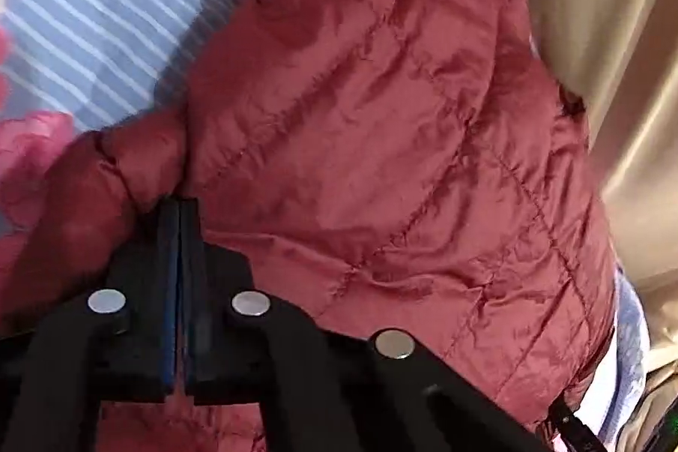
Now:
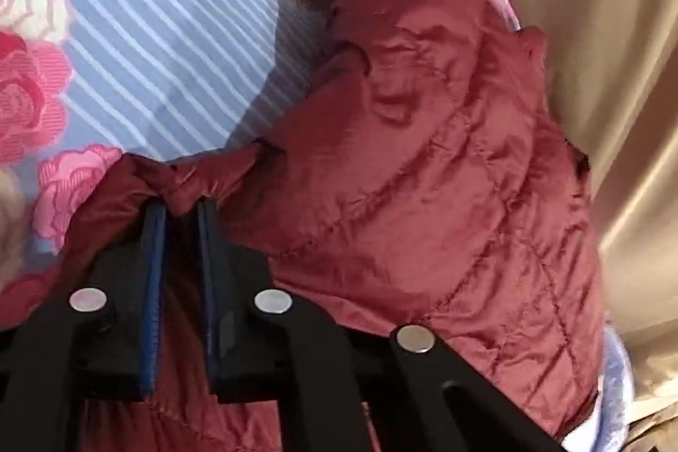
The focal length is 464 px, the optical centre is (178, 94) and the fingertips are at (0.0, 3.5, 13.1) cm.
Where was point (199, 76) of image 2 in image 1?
[144, 36]
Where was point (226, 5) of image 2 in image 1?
out of view
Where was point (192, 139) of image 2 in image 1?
[138, 96]
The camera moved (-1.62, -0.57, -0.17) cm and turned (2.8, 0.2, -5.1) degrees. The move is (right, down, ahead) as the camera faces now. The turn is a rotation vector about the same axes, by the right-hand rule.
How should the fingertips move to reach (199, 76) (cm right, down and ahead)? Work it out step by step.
In image 1: (144, 36)
Lens distortion: small
Corrected for the turn = (144, 36) rotated by (-2.8, -0.2, 5.1) degrees = (147, 56)
Shift in x = 147 − 199 = -52 px
Pixels from centre = 147 − 178 = -31 px
Depth = (focal length × move right − pixels from centre × move ahead) ÷ shift = (464 × (-1.62) − (-31) × (-0.17)) ÷ (-52) = (-751.68 − 5.27) ÷ (-52) = -756.95 ÷ (-52) = 14.6 cm
Right of the camera = (x − centre x) × depth ÷ focal length = (199 − 178) × 14.6 ÷ 464 = 0.7 cm
Down from the camera = (y − centre y) × depth ÷ focal length = (76 − 94) × 14.6 ÷ 464 = -0.6 cm
Offset = (right, down, depth) − fingertips = (0.7, -0.6, 14.6) − (0.0, 3.5, 13.1) = (0.7, -4.1, 1.5) cm
Between the fingers? no
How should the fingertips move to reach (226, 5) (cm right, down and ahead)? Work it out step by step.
In image 1: out of view, so can't triangulate
Depth ≈ 16.3 cm
Right of the camera = (x − centre x) × depth ÷ focal length = (226 − 178) × 16.3 ÷ 464 = 1.7 cm
Down from the camera = (y − centre y) × depth ÷ focal length = (5 − 94) × 16.3 ÷ 464 = -3.1 cm
Offset = (right, down, depth) − fingertips = (1.7, -3.1, 16.3) − (0.0, 3.5, 13.1) = (1.7, -6.6, 3.2) cm
Between the fingers? no
